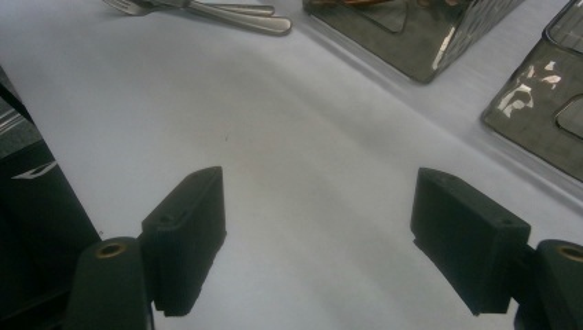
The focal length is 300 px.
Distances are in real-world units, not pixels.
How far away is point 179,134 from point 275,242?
11.8 cm

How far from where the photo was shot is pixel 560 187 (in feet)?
0.66

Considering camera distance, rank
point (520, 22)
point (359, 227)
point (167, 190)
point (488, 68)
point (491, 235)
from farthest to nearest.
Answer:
1. point (520, 22)
2. point (488, 68)
3. point (167, 190)
4. point (359, 227)
5. point (491, 235)

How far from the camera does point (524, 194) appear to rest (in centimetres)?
20.0

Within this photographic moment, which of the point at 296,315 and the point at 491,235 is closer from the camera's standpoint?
the point at 491,235

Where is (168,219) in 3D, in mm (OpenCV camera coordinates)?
(-28, 12, 68)

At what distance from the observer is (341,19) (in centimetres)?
26.6

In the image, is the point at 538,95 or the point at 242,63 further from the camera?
the point at 242,63

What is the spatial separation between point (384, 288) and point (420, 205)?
101mm

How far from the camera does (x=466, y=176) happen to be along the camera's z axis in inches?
8.21

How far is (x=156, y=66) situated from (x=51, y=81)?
9.8cm

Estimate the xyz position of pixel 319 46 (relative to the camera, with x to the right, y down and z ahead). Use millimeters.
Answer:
(27, -110, 276)

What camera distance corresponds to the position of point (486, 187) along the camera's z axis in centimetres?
20.4

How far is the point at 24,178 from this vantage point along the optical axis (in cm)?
31.1

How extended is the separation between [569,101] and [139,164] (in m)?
0.28

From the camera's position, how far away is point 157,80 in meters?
0.27

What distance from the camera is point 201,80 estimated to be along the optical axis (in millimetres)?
265

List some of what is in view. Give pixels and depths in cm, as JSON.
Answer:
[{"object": "forks", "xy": [227, 14], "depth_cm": 29.9}]
